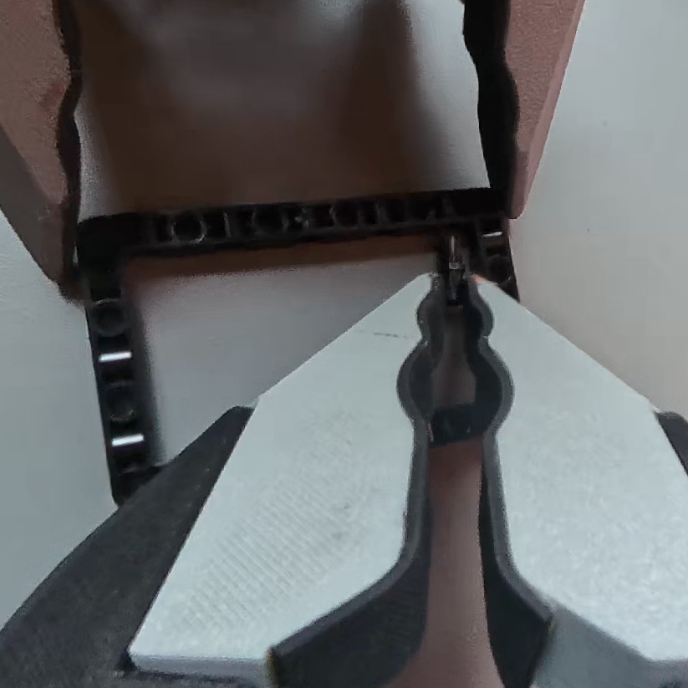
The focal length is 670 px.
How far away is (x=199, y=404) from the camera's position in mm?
144

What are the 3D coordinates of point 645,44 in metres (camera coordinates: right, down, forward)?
(0.083, -0.082, 0.174)

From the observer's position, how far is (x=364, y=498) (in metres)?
0.08

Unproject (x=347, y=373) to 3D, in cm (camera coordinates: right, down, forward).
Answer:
(0.1, 0.5, 10.5)

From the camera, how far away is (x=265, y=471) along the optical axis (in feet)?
0.29

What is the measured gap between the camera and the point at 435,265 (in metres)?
0.16

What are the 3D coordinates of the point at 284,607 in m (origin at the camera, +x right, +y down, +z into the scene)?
(-0.005, 0.027, 0.070)

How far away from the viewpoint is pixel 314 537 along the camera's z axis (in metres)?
0.08

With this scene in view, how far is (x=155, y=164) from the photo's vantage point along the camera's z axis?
0.15m

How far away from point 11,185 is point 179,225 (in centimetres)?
3.1

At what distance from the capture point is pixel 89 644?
7.0cm

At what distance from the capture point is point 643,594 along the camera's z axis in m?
0.07

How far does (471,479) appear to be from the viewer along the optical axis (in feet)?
0.49
